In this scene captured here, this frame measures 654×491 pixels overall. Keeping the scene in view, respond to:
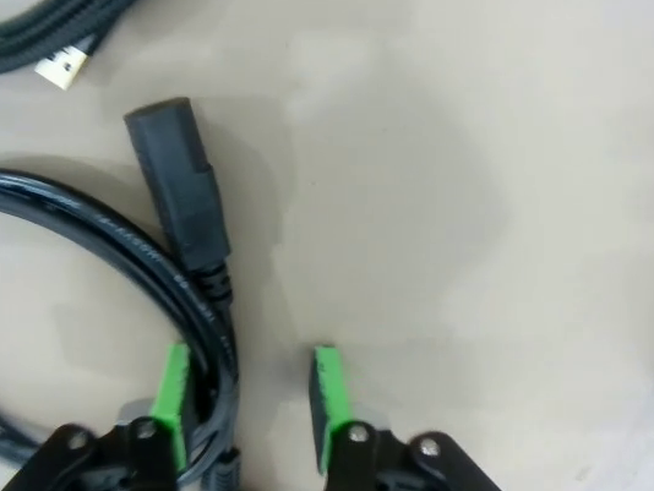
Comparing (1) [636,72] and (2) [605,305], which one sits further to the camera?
(2) [605,305]

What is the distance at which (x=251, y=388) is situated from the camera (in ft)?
0.51

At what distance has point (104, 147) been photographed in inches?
4.71

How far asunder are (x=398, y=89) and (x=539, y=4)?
0.06 metres

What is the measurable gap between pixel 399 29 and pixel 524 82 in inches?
1.68

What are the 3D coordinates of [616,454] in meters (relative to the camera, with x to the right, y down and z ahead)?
(0.167, 0.119, 0.197)

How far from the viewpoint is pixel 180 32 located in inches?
4.35

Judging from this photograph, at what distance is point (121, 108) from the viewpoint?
11.6 centimetres

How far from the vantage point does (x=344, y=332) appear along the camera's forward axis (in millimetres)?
149

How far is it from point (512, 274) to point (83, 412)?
17.4 cm

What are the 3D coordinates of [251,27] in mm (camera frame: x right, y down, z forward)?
(-21, -60, 112)

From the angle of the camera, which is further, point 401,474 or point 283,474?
point 283,474

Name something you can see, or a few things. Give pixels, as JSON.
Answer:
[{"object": "cord strands", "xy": [212, 318]}]

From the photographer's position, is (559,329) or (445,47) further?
(559,329)

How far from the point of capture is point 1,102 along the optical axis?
4.34 inches

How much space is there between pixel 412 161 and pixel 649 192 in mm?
100

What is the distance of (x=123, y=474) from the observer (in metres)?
0.08

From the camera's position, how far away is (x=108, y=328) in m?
0.14
